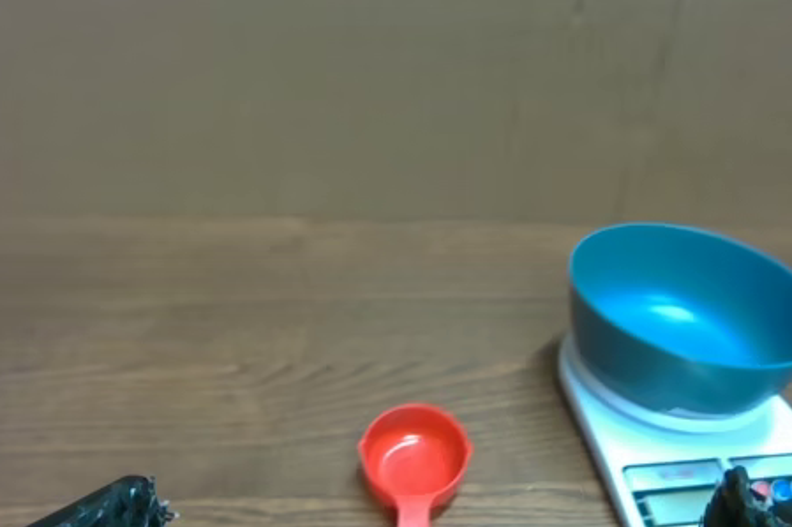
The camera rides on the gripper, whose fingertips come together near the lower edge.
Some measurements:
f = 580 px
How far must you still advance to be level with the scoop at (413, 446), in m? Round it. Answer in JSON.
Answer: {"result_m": 0.22}
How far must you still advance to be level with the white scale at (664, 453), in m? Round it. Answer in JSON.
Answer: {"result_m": 0.21}
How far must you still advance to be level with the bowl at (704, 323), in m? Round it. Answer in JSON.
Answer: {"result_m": 0.32}
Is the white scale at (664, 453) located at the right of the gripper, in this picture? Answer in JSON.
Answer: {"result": true}
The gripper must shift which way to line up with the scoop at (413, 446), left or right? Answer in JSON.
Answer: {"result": "left"}
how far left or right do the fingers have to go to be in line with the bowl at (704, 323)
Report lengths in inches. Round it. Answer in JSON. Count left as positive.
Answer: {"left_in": -8}
